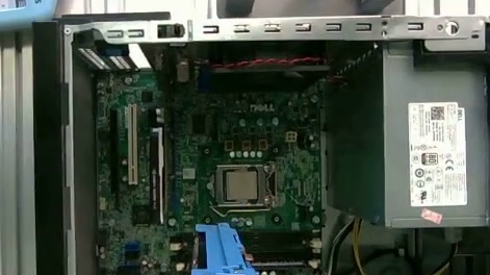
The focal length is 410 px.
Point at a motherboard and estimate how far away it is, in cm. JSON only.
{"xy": [191, 152], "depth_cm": 44.6}
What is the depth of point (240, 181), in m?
0.441
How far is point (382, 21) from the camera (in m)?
0.293
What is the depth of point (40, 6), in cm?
42.6
